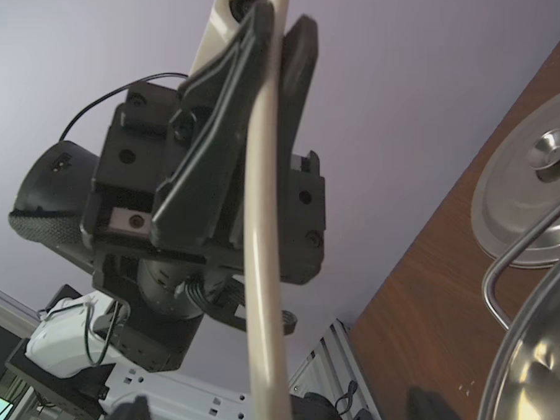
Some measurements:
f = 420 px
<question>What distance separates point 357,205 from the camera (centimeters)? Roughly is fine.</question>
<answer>About 75 centimeters.</answer>
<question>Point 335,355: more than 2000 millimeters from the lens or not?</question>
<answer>Nope.</answer>
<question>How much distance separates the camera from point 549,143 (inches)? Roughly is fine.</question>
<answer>About 20 inches.</answer>
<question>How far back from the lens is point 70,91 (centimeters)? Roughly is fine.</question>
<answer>About 65 centimeters.</answer>
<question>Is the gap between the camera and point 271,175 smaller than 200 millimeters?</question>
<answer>Yep.</answer>
